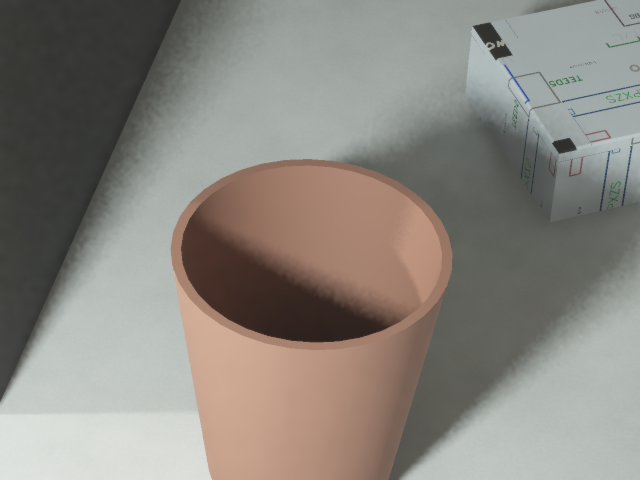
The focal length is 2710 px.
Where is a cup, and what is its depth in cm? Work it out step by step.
Pixel: (307, 286)
Endpoints: (182, 319), (436, 319)
Size in pixels = 436 − 182 = 254 px
Actual size ≈ 7.3 cm
Depth = focal length × actual size / size in pixels = 2710 × 7.3 / 254 = 77.9 cm
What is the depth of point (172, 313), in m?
0.885
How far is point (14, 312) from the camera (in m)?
0.848
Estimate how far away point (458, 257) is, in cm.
91.1
